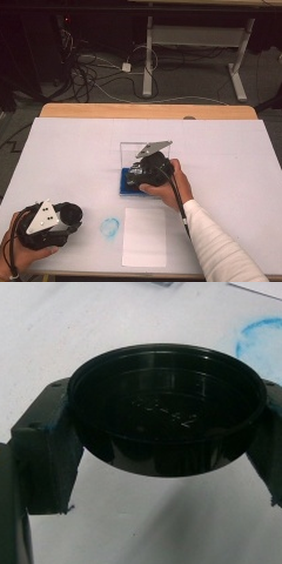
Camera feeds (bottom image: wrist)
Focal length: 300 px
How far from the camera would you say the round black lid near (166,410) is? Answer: 9.3 centimetres
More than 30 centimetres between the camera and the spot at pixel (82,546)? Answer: no
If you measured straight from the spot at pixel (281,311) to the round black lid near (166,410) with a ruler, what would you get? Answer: 12.9 centimetres
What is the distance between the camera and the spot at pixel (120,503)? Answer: 14.0 centimetres
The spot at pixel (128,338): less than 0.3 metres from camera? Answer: yes
